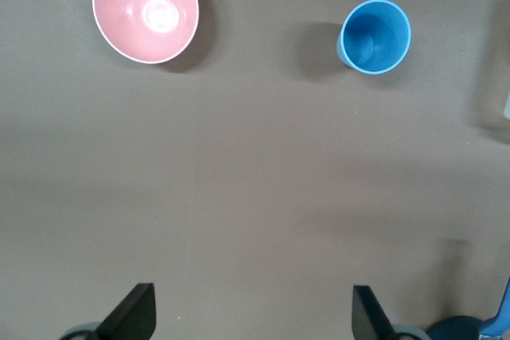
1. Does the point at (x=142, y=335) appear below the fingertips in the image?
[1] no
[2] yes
[2] yes
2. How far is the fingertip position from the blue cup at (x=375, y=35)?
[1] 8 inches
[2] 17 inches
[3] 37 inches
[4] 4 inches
[2] 17 inches
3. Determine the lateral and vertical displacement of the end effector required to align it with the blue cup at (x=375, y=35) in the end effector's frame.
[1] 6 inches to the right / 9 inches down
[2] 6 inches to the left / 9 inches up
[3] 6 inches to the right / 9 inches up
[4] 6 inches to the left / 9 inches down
[3] 6 inches to the right / 9 inches up
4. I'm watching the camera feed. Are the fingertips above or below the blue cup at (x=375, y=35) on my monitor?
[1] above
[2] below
[2] below
